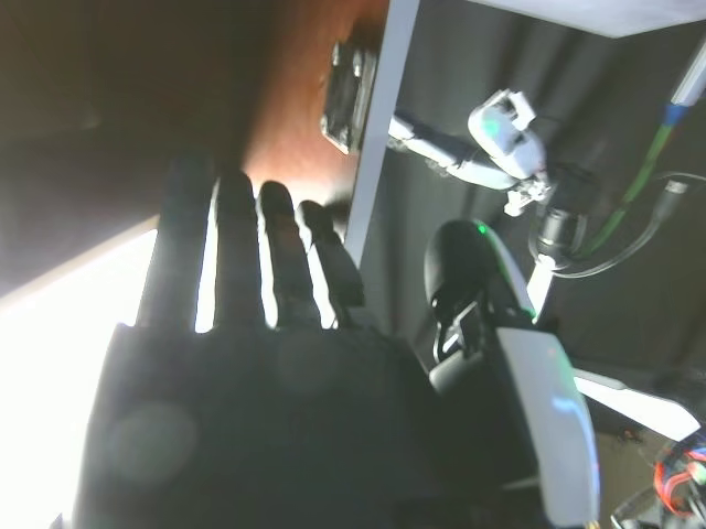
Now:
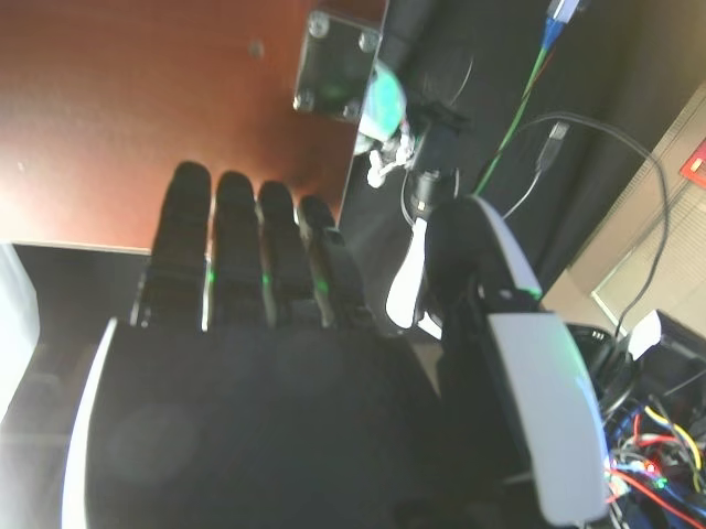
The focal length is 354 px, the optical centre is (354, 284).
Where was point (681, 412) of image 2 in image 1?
out of view
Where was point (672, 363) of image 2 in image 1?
out of view
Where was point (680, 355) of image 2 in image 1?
out of view
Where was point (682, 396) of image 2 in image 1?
out of view
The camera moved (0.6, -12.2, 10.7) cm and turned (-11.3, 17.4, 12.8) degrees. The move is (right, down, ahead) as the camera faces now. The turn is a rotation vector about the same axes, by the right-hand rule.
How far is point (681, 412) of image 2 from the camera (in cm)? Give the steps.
In image 1: out of view, so can't triangulate
Depth by eye: about 30.7 cm
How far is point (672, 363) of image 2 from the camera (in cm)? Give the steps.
In image 1: out of view, so can't triangulate
Depth by eye: about 36.2 cm
